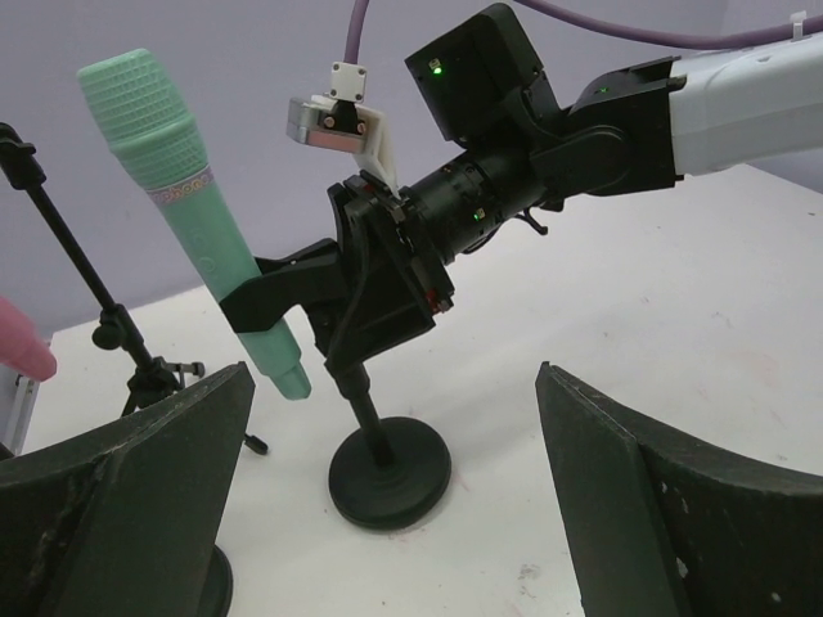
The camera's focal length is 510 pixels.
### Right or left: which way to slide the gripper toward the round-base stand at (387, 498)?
left

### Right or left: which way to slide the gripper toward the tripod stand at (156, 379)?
left

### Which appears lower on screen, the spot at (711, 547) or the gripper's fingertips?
the spot at (711, 547)

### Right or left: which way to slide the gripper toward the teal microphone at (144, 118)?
left

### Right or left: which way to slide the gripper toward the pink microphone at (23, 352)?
left

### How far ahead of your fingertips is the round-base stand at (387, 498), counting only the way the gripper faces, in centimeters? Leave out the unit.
7.1

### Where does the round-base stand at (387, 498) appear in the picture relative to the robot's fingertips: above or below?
below

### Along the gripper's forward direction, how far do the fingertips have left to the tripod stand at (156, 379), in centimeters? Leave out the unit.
16.5

